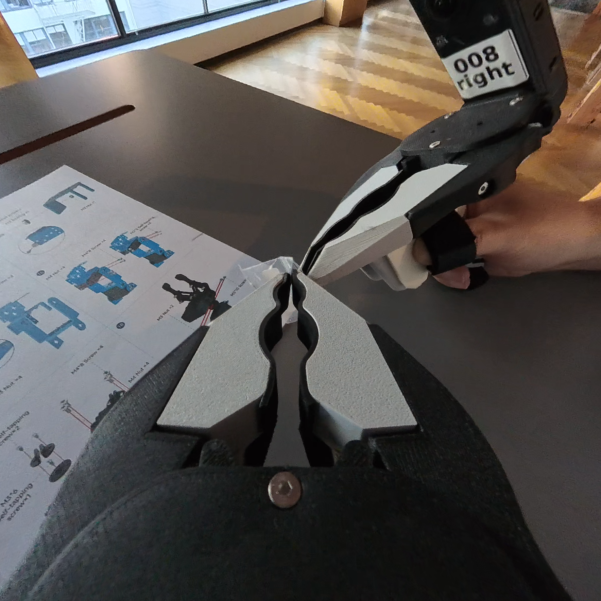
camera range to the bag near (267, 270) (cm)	16
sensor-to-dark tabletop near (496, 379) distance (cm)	18
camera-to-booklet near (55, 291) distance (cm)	19
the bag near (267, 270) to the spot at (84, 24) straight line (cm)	409
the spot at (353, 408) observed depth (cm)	7
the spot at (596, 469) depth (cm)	16
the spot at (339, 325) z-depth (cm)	10
